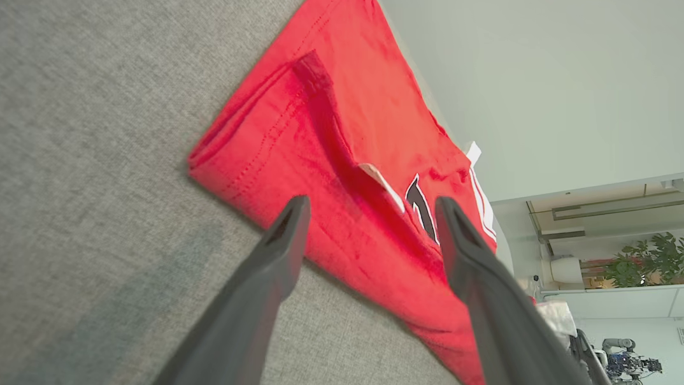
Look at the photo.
Please report the distance between the lens and point 44,60.
[1] 14.1 centimetres
[2] 9.3 centimetres
[3] 6.1 centimetres
2
Which is farther from the spot the photo was taken from, point 377,70 or point 41,155?
[1] point 377,70
[2] point 41,155
1
Estimate how far from the lens point 680,172 is.
[1] 231.8 centimetres
[2] 124.3 centimetres
[3] 432.4 centimetres
[4] 66.6 centimetres
4
how far point 680,172 from point 44,60
[1] 107.2 centimetres
[2] 66.3 centimetres
1
